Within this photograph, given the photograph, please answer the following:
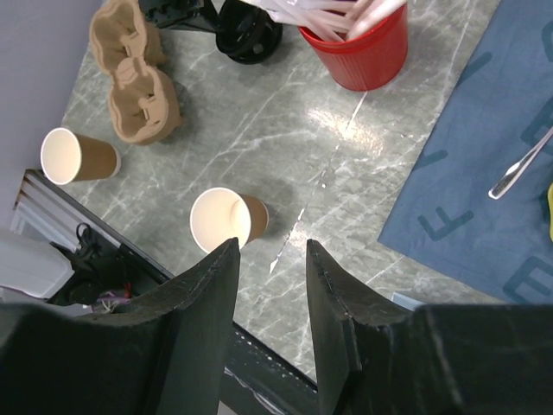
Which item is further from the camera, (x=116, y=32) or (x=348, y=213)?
(x=116, y=32)

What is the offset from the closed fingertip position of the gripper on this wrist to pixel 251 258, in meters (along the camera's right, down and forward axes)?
(-0.043, 0.061, 0.371)

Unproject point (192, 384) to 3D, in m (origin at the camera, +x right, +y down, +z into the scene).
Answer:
(-0.022, 0.043, 0.081)

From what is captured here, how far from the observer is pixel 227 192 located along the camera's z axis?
44.0 cm

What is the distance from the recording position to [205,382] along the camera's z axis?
93 mm

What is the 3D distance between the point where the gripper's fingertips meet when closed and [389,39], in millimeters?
277

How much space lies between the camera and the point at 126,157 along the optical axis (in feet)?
1.962

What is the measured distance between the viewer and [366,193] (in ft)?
1.495

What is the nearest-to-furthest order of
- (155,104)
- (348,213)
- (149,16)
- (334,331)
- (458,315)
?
1. (458,315)
2. (334,331)
3. (149,16)
4. (348,213)
5. (155,104)

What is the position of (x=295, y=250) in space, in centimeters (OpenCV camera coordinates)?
(1.9, 6.4, 49.5)

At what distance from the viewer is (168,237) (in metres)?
0.574

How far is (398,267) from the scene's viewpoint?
44.6cm

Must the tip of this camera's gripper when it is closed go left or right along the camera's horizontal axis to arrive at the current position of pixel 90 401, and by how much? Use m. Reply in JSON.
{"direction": "left", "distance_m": 0.021}

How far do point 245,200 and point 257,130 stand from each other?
126 millimetres

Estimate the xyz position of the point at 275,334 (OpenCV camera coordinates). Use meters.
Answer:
(-0.011, 0.194, 0.512)

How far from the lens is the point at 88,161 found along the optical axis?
529 mm

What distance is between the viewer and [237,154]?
52.1 cm

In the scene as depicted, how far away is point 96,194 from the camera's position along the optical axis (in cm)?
62.8

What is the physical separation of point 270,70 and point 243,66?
0.045 metres

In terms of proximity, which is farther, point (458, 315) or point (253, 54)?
point (253, 54)

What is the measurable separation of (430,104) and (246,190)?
279 mm

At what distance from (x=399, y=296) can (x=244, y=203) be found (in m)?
0.236

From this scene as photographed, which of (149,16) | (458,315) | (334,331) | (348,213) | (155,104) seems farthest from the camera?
(155,104)

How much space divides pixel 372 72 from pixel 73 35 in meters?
0.569

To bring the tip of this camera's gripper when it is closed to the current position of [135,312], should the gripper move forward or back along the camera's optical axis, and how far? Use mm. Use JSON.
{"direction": "back", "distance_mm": 76}

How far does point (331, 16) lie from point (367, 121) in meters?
0.153

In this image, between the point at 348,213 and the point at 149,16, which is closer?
the point at 149,16
